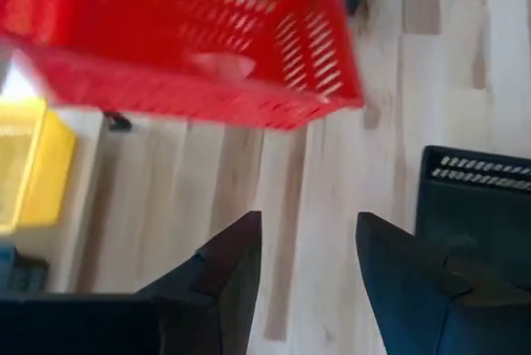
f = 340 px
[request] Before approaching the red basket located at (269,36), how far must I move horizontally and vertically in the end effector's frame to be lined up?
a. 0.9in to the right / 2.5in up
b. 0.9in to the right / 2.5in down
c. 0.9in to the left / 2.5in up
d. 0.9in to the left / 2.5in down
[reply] c.
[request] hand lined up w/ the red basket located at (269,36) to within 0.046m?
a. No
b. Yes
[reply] a.
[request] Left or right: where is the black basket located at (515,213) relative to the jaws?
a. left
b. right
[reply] b.
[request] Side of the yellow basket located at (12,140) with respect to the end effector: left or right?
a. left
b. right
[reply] a.
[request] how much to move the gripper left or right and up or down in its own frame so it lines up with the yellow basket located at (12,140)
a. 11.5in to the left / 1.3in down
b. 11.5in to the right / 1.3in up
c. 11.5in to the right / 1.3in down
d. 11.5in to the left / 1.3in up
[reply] a.
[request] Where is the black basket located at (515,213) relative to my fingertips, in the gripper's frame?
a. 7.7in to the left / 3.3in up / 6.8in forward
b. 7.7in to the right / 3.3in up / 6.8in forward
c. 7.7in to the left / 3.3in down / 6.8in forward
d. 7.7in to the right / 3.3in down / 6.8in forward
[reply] d.
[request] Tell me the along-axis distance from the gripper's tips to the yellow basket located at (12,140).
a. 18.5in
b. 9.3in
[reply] b.
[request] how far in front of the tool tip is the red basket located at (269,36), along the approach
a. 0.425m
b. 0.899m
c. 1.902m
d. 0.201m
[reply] d.
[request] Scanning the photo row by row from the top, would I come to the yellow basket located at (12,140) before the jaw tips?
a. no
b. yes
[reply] b.
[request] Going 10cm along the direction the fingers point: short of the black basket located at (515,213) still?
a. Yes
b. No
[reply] a.
